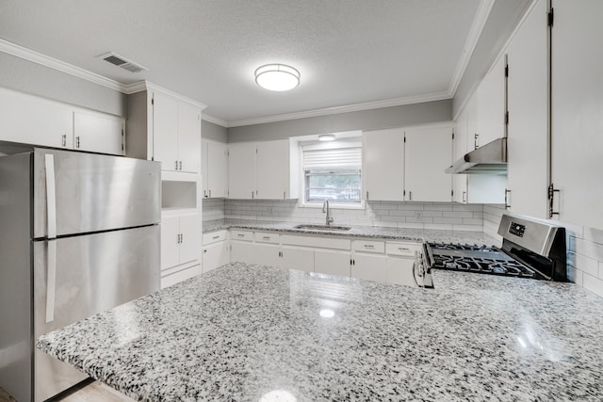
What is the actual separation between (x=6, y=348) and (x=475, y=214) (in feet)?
14.3

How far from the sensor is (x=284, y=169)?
3.91 m

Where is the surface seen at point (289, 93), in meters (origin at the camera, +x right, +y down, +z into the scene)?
(-0.13, -1.22, 3.08)

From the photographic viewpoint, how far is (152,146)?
2.77 m

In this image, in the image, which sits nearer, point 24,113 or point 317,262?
point 24,113

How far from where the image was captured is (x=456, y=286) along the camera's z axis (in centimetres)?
133

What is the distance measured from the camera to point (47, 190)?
1761mm

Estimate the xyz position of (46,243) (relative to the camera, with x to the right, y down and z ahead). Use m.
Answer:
(-1.67, 0.28, 1.77)

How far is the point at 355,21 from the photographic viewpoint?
1.79 m

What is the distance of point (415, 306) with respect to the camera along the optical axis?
1.05 meters

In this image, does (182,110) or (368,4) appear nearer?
(368,4)

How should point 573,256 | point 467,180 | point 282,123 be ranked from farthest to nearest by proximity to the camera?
point 282,123, point 467,180, point 573,256

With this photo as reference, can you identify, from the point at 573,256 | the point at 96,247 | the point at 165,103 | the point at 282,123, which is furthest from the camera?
the point at 282,123

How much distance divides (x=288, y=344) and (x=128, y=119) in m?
3.05

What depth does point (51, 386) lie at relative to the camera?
1822 mm

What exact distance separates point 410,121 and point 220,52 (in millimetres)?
2235

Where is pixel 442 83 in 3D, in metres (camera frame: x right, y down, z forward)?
(1.45, -1.21, 2.79)

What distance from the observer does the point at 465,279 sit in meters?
1.46

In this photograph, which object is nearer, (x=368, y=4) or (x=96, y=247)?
(x=368, y=4)

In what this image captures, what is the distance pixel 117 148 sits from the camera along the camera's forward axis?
2812 millimetres

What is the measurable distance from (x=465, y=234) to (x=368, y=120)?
68.7 inches

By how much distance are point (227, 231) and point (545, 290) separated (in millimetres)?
3374

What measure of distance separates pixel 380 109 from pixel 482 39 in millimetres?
1603
